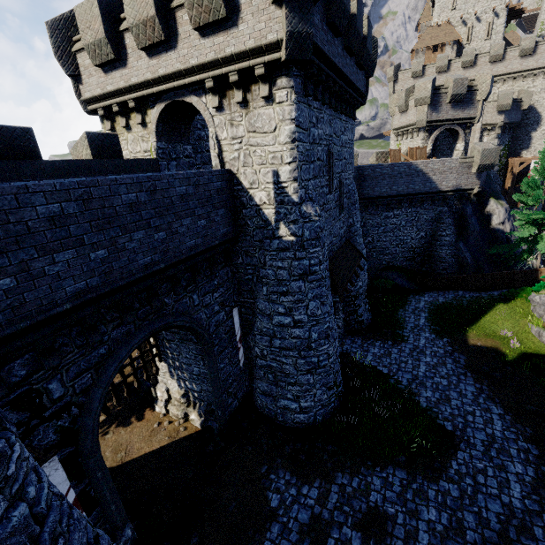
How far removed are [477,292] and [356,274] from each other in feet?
44.1

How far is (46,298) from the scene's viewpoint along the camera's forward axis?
5.71m

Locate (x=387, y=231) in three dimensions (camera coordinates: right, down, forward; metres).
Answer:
(10.43, -3.67, 25.83)

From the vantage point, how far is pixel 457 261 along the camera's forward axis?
2574cm

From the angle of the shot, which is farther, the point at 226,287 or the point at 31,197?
the point at 226,287

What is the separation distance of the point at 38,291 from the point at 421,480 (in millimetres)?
13077

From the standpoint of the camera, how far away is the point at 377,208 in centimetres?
2492

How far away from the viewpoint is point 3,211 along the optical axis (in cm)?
501

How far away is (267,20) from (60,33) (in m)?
9.31

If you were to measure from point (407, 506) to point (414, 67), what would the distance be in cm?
5044

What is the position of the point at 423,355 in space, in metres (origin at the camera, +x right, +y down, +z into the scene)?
(8.74, 4.82, 16.38)

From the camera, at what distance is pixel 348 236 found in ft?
59.1

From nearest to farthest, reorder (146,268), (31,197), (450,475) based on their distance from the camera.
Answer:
1. (31,197)
2. (146,268)
3. (450,475)

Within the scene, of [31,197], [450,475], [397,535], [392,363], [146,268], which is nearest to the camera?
[31,197]

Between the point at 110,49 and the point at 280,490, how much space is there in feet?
57.1

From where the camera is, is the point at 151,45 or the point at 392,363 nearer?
the point at 151,45

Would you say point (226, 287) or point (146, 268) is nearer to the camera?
point (146, 268)

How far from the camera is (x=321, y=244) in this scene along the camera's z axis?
440 inches

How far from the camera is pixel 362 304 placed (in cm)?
1981

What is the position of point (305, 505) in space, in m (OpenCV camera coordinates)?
(1.12, 8.00, 9.61)

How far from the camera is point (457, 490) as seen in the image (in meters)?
9.73

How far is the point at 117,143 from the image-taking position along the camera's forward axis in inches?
442

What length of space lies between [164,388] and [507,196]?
45.5 meters
